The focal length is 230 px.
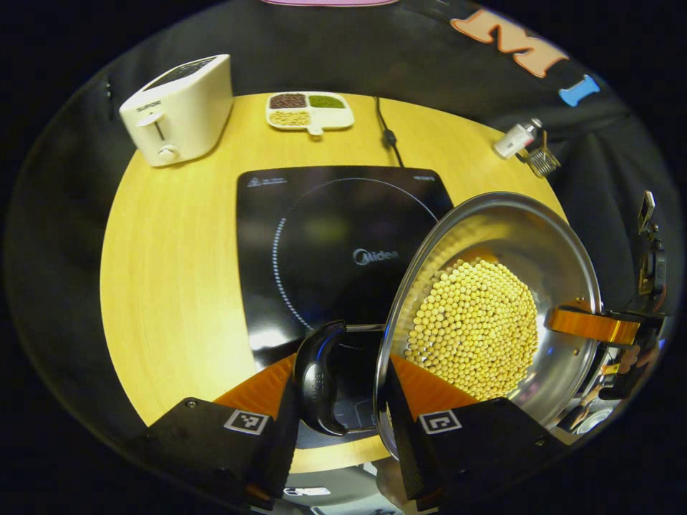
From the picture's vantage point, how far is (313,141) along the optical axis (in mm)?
246

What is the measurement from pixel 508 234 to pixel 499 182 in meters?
0.23

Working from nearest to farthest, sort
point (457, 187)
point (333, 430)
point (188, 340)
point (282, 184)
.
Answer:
point (333, 430), point (188, 340), point (282, 184), point (457, 187)

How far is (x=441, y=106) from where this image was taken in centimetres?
35.6

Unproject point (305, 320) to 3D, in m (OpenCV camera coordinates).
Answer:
(-0.030, 0.056, 0.172)

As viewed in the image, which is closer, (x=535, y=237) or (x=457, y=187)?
(x=535, y=237)

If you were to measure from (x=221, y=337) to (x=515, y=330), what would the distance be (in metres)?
0.28

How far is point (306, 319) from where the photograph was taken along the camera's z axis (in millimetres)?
172

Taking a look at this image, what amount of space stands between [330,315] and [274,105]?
1.026 ft

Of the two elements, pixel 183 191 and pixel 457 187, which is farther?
pixel 457 187

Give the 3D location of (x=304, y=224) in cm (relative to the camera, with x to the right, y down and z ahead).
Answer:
(-3.5, -3.4, 19.9)

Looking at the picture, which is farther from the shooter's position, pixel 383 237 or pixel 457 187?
pixel 457 187

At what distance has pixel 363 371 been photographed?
16.4cm

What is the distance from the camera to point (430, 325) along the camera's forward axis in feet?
0.57

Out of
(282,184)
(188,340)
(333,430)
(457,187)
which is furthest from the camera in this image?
(457,187)

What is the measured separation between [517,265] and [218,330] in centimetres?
29.2

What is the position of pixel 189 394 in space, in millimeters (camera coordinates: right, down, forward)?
(-135, 136, 131)

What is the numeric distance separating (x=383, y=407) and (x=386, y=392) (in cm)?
1.0

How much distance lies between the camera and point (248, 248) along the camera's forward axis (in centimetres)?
18.3

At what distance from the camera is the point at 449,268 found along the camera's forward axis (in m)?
0.19

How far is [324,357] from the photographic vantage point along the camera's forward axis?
107mm

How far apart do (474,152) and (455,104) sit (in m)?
0.16

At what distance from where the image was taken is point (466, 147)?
0.33m
